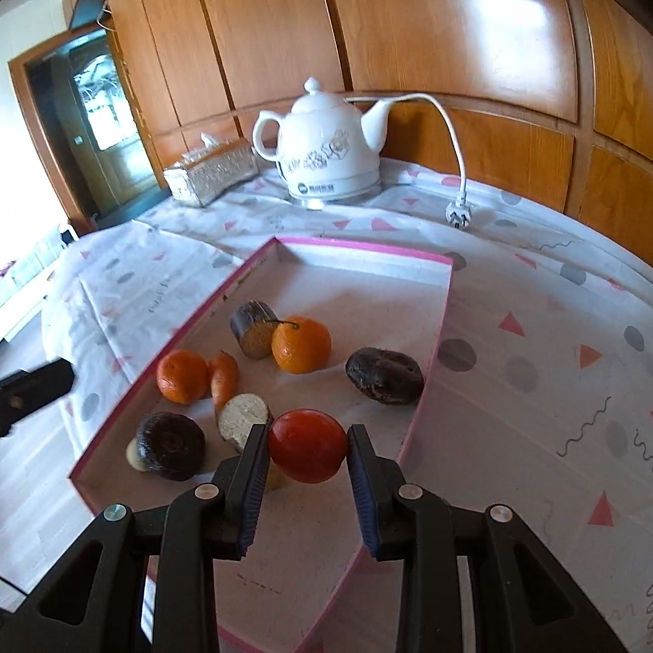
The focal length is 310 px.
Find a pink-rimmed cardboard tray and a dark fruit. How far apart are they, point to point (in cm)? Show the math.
Pink-rimmed cardboard tray: at (376, 296), depth ≈ 25.8 cm
Dark fruit: at (390, 377), depth ≈ 16.4 cm
Gap in the image plane ≈ 6.3 cm
Depth gap = 25.8 - 16.4 = 9.4 cm
Total distance = sqrt(gap in the image plane^2 + depth gap^2) = sqrt(6.3^2 + 9.4^2) = 11.3 cm
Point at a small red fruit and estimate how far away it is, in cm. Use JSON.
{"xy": [307, 440], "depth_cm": 10.6}
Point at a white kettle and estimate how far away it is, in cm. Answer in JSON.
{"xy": [329, 146], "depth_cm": 34.1}
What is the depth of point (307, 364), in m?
0.203
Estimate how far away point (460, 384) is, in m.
0.191
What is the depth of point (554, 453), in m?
0.144
